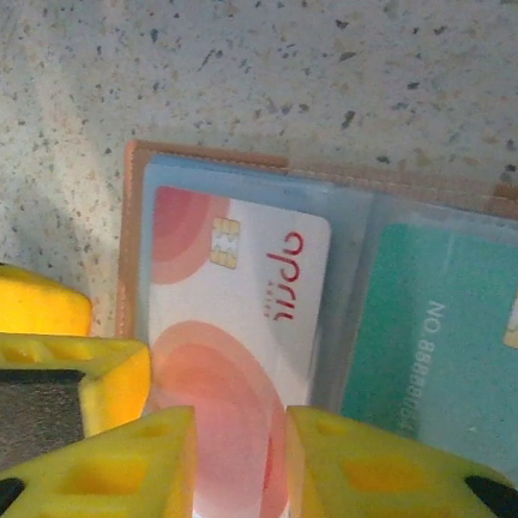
**Hey, is the teal credit card within 2 centimetres of your fingertips right now? Answer yes or no.**
No

